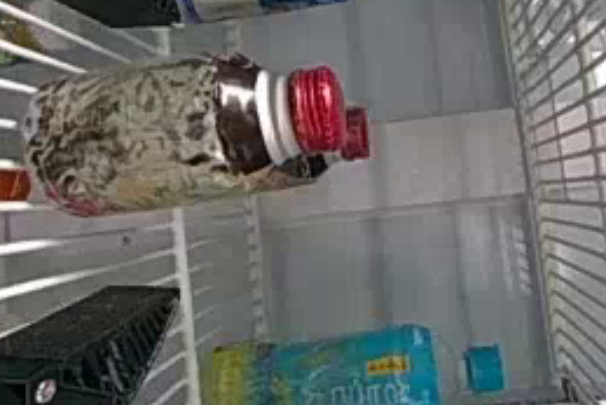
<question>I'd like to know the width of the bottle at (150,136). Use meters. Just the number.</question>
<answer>0.059</answer>
